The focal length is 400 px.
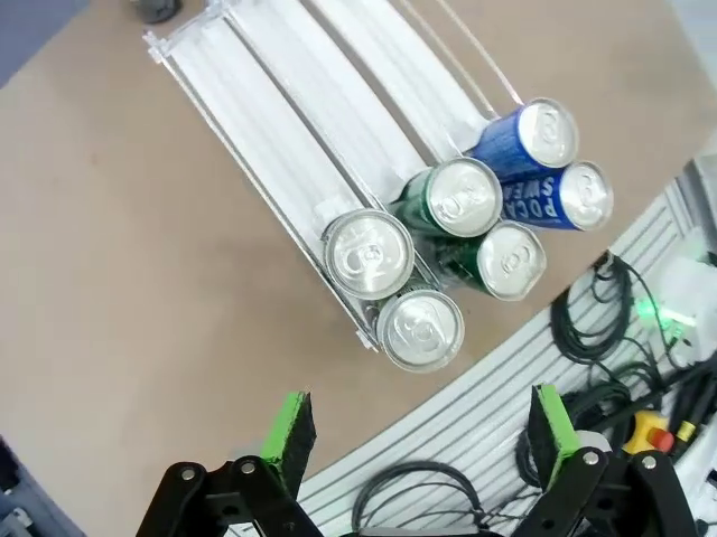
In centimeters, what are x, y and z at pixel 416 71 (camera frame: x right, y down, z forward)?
(5.0, -21.9, 36.4)

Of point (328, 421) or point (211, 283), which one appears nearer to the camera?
point (211, 283)

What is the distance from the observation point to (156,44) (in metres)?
0.321

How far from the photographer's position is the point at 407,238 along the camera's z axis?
240 mm

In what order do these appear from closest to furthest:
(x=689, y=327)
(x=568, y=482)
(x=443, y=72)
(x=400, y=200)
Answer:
(x=568, y=482)
(x=400, y=200)
(x=443, y=72)
(x=689, y=327)

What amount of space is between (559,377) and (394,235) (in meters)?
0.503

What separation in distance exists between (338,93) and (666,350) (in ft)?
2.259

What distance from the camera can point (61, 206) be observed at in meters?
0.340

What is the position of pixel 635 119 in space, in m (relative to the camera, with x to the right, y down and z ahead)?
(0.348, -0.219, 0.409)

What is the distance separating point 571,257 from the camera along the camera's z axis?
1.376 feet

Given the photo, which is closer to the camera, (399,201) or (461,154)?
(399,201)

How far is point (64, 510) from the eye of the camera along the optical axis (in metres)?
0.392

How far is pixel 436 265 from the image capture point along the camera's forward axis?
1.237 ft

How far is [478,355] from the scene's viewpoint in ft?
1.386

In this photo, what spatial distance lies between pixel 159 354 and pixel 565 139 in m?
0.417

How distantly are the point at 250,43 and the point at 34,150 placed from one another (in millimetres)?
271

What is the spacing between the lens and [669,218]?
1.980 feet

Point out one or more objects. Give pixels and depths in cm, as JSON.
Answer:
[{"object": "rack", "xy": [280, 123], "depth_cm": 35.4}]
